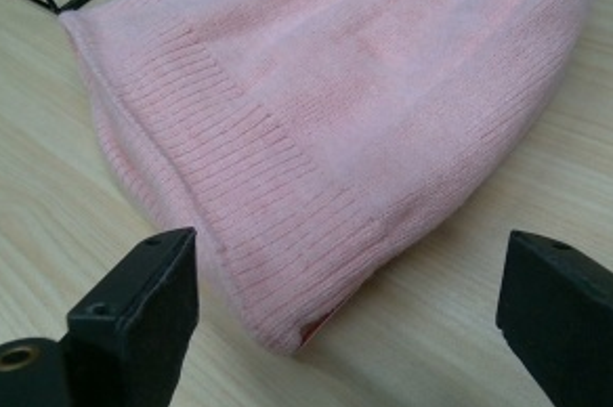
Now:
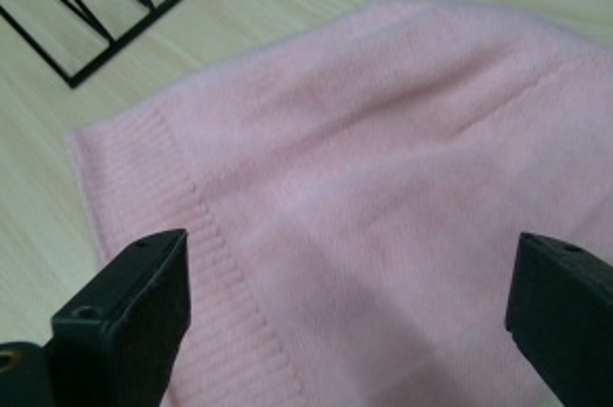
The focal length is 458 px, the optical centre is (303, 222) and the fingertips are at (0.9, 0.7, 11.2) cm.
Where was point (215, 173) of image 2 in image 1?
[209, 15]
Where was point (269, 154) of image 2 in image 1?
[258, 2]
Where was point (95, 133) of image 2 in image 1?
[92, 14]
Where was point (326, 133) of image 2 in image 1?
out of view
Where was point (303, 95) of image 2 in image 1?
out of view
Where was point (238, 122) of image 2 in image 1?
out of view
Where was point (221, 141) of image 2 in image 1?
out of view
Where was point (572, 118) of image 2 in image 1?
out of view
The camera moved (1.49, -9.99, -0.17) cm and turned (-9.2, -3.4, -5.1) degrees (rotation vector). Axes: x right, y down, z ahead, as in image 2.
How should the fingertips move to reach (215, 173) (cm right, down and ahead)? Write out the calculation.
Same point in image 1: (209, 15)
Lens distortion: small
With the camera's turn undone = (209, 15) rotated by (9.2, 3.4, 5.1) degrees = (253, -86)
Disparity in y = -86 − 173 = -259 px
Pixels from centre = -86 − 222 = -308 px
Depth = (focal length × move down − pixels from centre × move ahead) / disparity = (458 × (-9.99) − (-308) × (-0.17)) / (-259) = (-4575.42 − 52.36) / (-259) = -4627.78 / (-259) = 17.9 cm
Right of the camera = (x − centre x) × depth / focal length = (215 − 303) × 17.9 / 458 = -3.4 cm
Down from the camera = (y − centre y) × depth / focal length = (173 − 222) × 17.9 / 458 = -1.9 cm
Offset = (right, down, depth) − fingertips = (-3.4, -1.9, 17.9) − (0.9, 0.7, 11.2) = (-4.3, -2.6, 6.7) cm
Between the fingers? no
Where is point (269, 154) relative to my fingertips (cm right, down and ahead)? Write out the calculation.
Same point in image 1: (258, 2)
Lens distortion: small
With the camera's turn undone = (258, 2) rotated by (9.2, 3.4, 5.1) degrees = (307, -98)
Disparity in y = -98 − 154 = -252 px
Pixels from centre = -98 − 222 = -320 px
Depth = (focal length × move down − pixels from centre × move ahead) / disparity = (458 × (-9.99) − (-320) × (-0.17)) / (-252) = (-4575.42 − 54.4) / (-252) = -4629.82 / (-252) = 18.4 cm
Right of the camera = (x − centre x) × depth / focal length = (269 − 303) × 18.4 / 458 = -1.4 cm
Down from the camera = (y − centre y) × depth / focal length = (154 − 222) × 18.4 / 458 = -2.7 cm
Offset = (right, down, depth) − fingertips = (-1.4, -2.7, 18.4) − (0.9, 0.7, 11.2) = (-2.3, -3.4, 7.2) cm
Between the fingers? no
